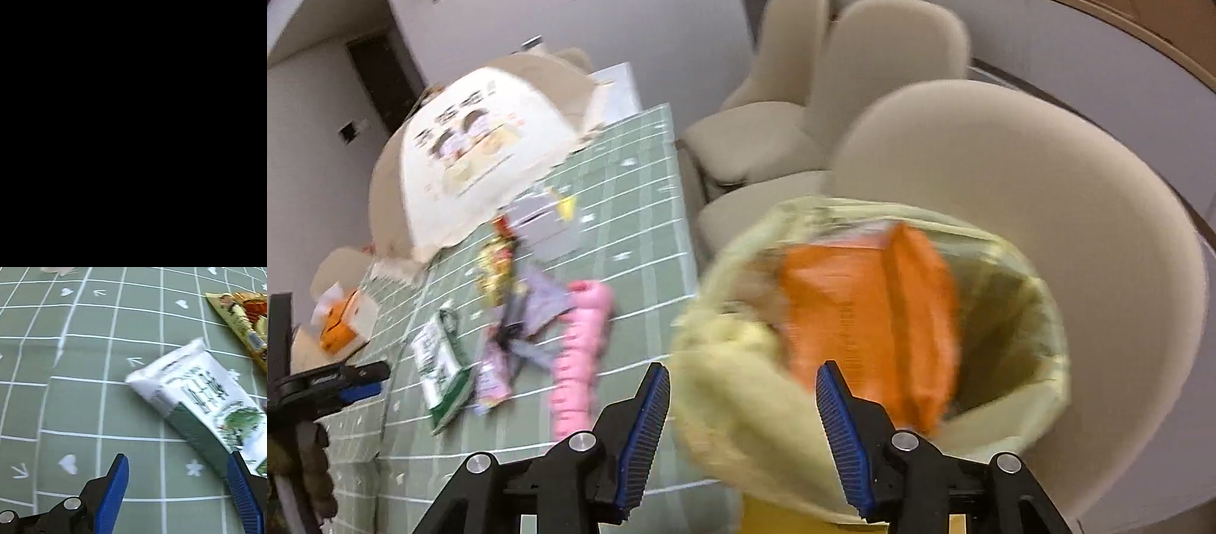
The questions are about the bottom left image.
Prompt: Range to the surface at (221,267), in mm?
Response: 309

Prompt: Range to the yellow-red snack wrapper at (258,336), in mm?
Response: 210

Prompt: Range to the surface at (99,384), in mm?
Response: 198

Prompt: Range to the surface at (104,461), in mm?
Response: 172

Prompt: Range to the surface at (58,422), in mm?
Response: 180

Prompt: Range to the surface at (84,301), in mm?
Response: 238

